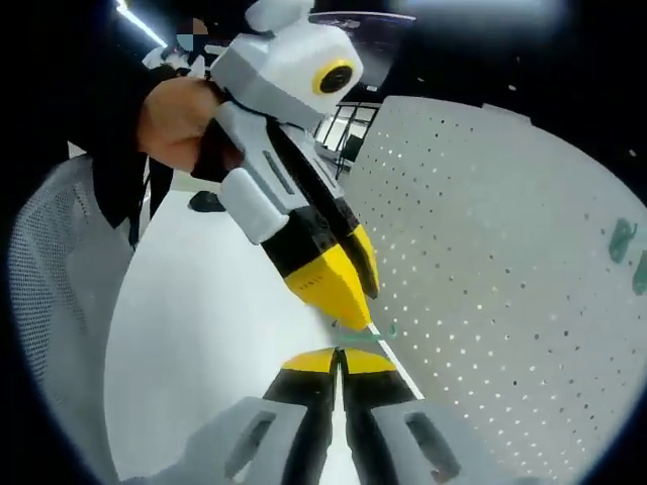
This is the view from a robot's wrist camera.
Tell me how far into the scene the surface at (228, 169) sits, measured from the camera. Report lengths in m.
Its depth is about 0.084m.

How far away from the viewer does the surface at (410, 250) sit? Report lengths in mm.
287mm, roughly.

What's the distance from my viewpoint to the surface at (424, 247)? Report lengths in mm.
Roughly 269mm.

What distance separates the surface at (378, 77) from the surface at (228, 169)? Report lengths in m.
Somewhere around 0.596m.

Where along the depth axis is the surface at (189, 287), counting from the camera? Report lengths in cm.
The surface at (189, 287) sits about 24.3cm away.

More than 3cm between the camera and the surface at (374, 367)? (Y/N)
Y

